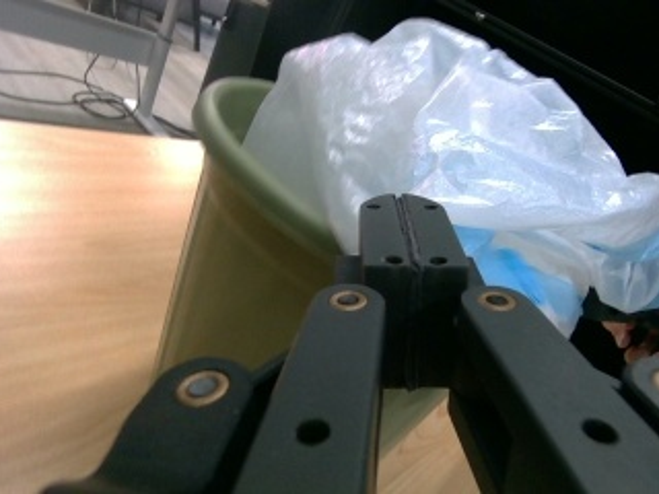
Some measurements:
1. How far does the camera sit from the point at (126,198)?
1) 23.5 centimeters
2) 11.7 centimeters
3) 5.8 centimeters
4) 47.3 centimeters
4
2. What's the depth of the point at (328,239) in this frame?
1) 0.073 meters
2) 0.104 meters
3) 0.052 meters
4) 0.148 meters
4
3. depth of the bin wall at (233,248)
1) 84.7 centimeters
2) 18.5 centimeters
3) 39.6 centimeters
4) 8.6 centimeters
2
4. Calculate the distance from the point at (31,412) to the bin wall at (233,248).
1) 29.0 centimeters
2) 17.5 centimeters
2
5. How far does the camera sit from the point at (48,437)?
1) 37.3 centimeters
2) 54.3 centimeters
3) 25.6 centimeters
3
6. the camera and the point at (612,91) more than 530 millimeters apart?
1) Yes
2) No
1
